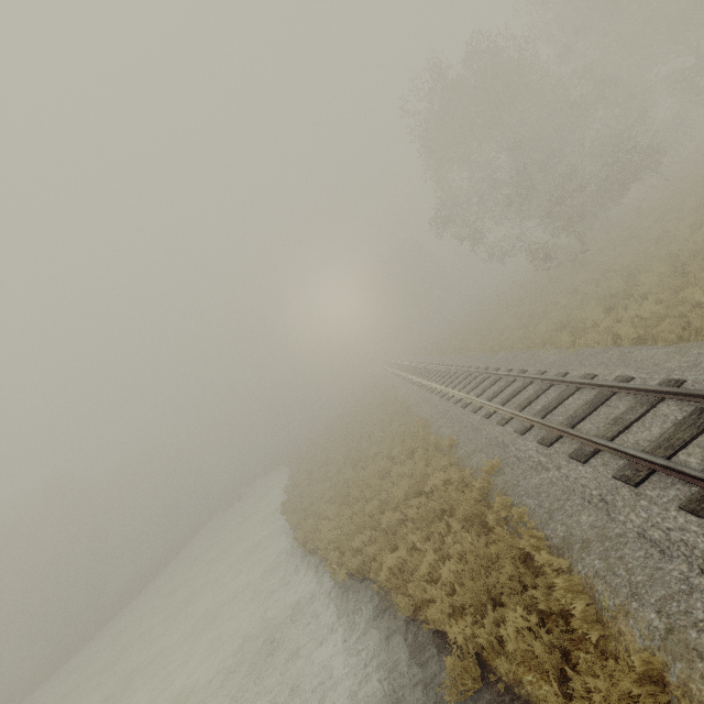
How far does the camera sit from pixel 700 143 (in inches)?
1221

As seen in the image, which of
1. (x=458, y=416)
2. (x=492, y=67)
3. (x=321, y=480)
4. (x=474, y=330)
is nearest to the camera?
(x=458, y=416)

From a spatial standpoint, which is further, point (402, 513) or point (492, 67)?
point (492, 67)

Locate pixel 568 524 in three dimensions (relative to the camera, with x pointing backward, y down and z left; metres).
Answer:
(-5.93, 2.90, -3.64)

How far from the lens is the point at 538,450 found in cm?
808

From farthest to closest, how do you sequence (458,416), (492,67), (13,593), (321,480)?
(13,593) → (492,67) → (321,480) → (458,416)

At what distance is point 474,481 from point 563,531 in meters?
3.02

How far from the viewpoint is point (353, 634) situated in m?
8.37

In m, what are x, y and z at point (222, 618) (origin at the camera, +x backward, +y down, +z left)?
(-15.62, 11.84, 5.74)

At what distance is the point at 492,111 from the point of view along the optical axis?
22.2 metres

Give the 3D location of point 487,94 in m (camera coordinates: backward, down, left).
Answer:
(-21.95, -16.09, -8.47)

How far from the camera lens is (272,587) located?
1432 cm

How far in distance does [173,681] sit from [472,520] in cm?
1451

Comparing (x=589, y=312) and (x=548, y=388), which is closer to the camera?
(x=548, y=388)

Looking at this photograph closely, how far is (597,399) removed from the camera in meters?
8.04

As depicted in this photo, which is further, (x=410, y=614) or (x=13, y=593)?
(x=13, y=593)

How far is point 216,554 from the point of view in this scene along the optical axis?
95.7 feet

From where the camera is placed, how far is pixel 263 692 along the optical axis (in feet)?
29.9
